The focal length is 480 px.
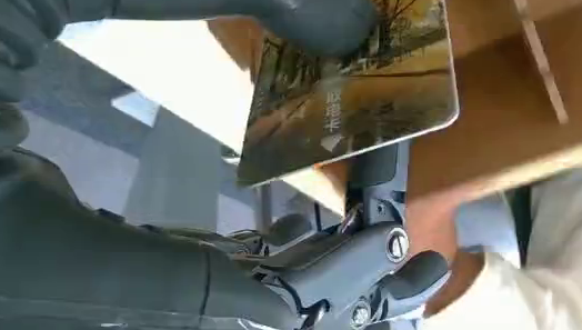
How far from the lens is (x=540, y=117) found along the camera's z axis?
183mm

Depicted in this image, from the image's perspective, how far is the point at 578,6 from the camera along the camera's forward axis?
0.623 feet

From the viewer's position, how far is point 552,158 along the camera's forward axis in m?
0.176

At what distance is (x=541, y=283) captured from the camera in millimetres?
675

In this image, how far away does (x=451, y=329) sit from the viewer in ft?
2.078

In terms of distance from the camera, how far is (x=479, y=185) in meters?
0.190

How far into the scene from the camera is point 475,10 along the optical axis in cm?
19.8

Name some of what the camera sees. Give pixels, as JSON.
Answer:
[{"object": "card", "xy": [357, 73]}]

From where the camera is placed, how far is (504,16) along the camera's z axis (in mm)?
198
